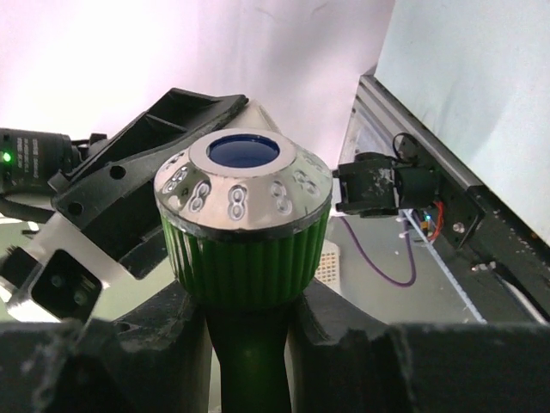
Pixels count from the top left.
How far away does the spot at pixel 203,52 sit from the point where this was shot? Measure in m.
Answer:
0.666 m
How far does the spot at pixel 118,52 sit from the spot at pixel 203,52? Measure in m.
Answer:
0.150 m
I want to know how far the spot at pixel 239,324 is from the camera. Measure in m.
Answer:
0.088 m
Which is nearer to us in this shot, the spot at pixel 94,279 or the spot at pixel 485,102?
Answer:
the spot at pixel 94,279
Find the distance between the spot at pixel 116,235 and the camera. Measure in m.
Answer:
0.215 m
